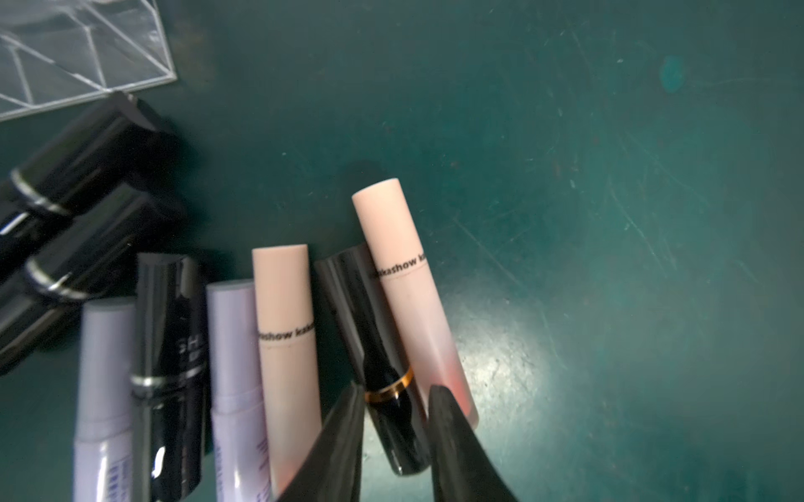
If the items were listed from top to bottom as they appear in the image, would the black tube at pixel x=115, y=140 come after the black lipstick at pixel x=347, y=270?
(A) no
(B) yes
A
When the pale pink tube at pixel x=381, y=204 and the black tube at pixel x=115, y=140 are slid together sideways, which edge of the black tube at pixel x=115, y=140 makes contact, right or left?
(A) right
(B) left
A
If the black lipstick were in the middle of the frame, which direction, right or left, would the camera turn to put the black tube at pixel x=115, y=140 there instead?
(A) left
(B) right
A
